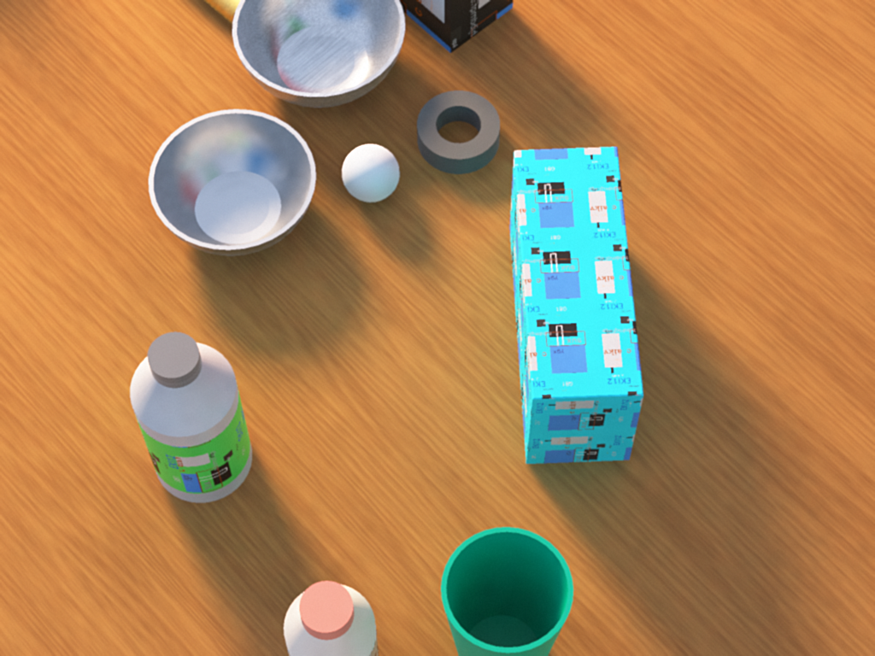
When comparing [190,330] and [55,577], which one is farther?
[190,330]

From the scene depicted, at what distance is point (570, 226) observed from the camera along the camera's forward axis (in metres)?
1.124

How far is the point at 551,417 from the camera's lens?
3.579 ft

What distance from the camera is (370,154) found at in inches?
48.00

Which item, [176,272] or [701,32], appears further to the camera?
[701,32]

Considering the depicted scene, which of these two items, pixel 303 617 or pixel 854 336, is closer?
pixel 303 617

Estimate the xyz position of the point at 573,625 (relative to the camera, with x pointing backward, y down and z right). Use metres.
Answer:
(-1.101, 0.184, 0.084)

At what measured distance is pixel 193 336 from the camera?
47.16 inches

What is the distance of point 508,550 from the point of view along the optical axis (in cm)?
102.7

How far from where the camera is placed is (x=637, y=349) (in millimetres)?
1083

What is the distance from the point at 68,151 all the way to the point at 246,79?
13.8cm

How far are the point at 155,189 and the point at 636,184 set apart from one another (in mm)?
333

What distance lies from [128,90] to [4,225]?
138 millimetres

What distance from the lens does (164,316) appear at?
1205 millimetres

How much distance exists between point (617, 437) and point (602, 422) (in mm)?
26

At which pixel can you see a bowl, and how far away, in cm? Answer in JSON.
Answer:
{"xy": [232, 182], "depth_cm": 125.1}

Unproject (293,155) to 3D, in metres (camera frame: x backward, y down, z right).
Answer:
(-1.236, -0.119, -0.100)

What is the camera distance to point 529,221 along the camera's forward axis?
3.695 ft
